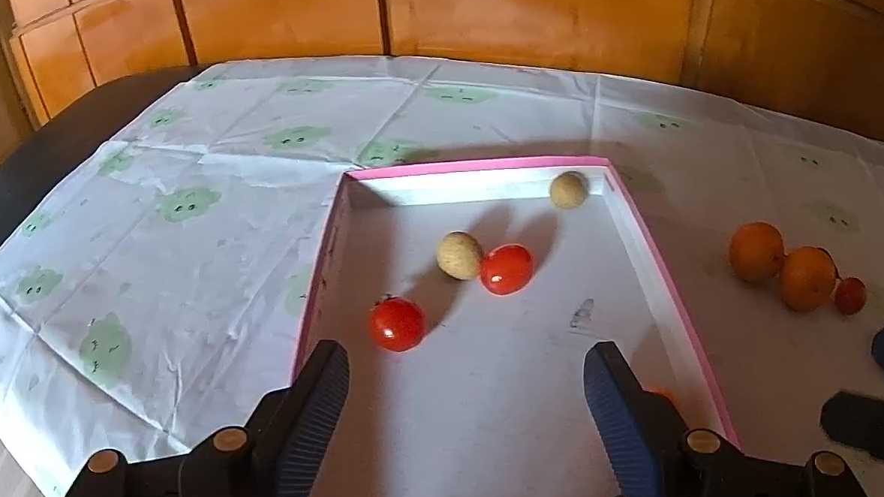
(1) For someone standing across from the camera and looking straight back at it, is the red tomato at x=507, y=266 to the right or left of the red fruit at x=849, y=293?
Solution: Right
(2) If the picture were rotated 90 degrees clockwise, would the red tomato at x=507, y=266 appear below or above the red fruit at x=849, y=293?
Solution: Above
